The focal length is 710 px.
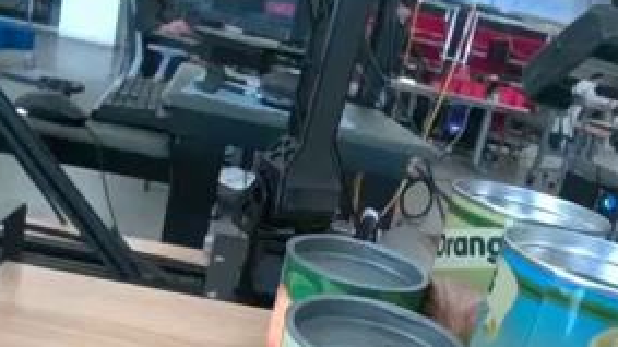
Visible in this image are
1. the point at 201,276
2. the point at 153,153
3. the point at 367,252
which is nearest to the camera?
the point at 367,252

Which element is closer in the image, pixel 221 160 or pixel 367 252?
pixel 367 252

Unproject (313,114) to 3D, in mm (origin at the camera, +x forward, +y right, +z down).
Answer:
(666, 4, -53)

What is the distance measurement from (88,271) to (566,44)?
0.507 meters

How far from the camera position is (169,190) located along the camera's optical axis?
1.186 meters

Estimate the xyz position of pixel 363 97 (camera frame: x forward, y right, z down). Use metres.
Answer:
(1.665, 0.125, -0.171)

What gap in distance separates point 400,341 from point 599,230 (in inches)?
3.93

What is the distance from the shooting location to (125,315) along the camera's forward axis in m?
0.343

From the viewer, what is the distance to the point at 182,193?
118.2 cm

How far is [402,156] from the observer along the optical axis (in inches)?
49.96

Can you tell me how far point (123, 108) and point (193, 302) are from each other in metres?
0.951

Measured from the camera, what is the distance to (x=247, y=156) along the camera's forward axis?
117.2cm

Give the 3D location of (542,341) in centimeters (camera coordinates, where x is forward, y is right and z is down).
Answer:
(21.1, 7.1, 5.1)

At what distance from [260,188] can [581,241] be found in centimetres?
46.6

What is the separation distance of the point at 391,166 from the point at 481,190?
952 mm

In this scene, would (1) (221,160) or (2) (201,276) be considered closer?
(2) (201,276)

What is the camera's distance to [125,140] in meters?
1.183

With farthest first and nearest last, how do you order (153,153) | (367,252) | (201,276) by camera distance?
1. (153,153)
2. (201,276)
3. (367,252)

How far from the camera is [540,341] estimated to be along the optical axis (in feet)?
0.695

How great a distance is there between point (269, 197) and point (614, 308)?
0.497 metres

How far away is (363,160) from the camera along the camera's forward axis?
4.120 feet

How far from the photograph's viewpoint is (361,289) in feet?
0.910
